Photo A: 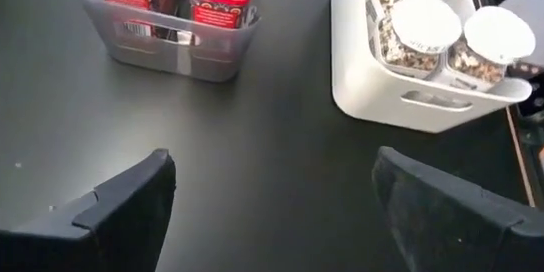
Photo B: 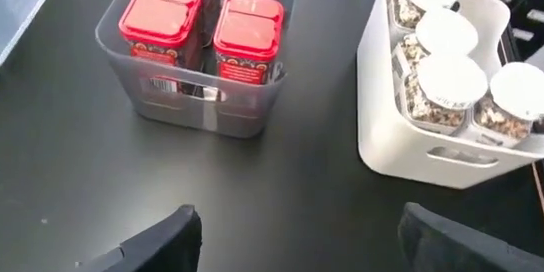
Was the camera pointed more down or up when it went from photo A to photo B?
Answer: up
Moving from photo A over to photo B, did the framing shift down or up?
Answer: up
